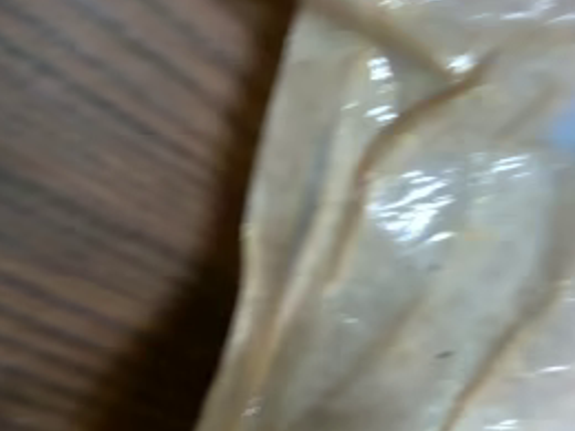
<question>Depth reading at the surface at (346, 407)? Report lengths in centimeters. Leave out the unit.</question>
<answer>12.8</answer>
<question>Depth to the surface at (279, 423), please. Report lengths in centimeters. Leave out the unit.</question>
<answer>12.3</answer>
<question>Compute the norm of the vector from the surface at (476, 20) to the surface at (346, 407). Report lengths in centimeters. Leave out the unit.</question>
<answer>7.1</answer>
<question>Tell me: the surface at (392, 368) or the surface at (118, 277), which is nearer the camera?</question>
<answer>surface at (118, 277)</answer>
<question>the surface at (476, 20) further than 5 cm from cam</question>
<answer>Yep.</answer>
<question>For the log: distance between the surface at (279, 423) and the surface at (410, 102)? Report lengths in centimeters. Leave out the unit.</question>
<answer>5.9</answer>
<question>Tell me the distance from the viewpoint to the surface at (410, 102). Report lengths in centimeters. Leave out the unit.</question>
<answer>12.6</answer>
